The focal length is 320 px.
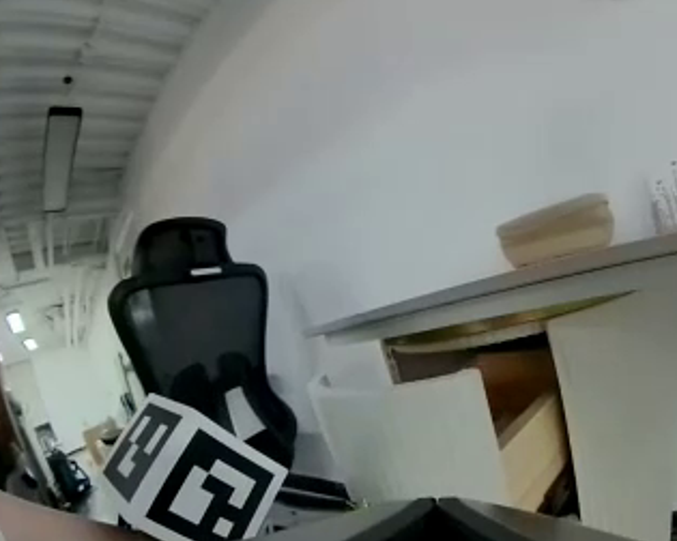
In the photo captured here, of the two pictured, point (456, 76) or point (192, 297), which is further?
point (192, 297)

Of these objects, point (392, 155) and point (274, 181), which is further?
point (274, 181)

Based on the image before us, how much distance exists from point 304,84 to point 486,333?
3.704 feet

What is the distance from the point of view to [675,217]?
382mm

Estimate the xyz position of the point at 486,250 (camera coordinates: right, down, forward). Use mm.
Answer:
(332, -56, 695)

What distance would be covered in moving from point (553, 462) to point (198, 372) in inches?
38.83

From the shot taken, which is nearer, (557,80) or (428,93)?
(557,80)

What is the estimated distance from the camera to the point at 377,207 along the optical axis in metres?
0.917

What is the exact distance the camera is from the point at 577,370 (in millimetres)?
212

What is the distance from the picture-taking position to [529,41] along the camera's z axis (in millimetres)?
592

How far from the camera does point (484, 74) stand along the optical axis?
67.4 centimetres

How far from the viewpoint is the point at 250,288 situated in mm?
1122

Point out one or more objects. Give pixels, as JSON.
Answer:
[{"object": "drawer", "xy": [405, 423]}]

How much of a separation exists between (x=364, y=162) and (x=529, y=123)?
463mm

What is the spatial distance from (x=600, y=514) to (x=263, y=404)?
39.62 inches

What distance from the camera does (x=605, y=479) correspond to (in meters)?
0.202

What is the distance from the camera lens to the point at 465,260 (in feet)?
2.416

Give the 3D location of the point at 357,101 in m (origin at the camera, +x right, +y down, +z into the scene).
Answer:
(0.036, -0.494, 0.946)
